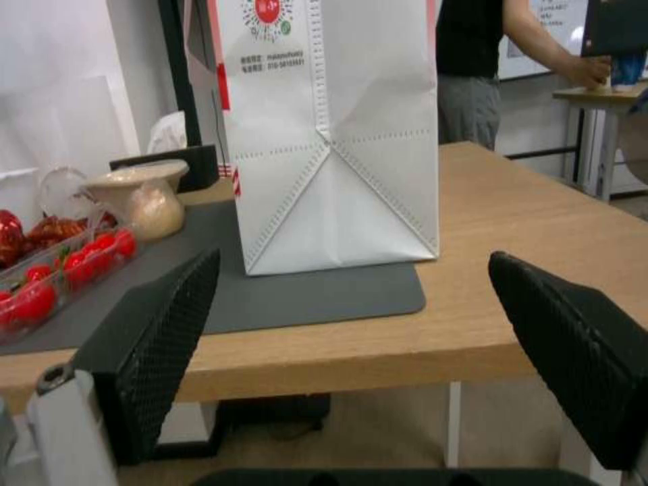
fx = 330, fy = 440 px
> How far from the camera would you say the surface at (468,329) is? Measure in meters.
approximately 0.211 m
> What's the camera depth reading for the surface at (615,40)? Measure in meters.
approximately 0.989 m
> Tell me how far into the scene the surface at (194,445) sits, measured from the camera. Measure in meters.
approximately 1.128 m
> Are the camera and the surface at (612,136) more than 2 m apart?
no
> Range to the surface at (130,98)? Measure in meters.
approximately 0.835 m
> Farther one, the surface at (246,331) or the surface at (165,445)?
the surface at (165,445)
